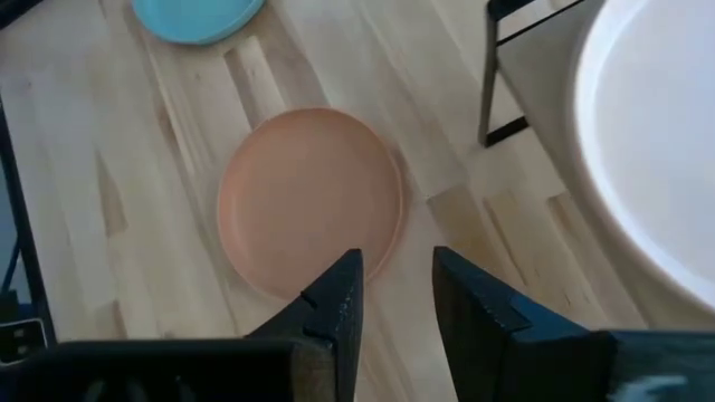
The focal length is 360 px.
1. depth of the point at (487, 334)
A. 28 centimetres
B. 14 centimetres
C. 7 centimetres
C
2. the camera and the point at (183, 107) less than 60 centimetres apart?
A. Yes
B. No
A
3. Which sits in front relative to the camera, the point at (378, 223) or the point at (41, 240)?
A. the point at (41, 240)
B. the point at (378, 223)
B
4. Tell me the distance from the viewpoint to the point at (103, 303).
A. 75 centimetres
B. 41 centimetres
B
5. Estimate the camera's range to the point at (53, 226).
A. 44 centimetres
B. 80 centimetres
A
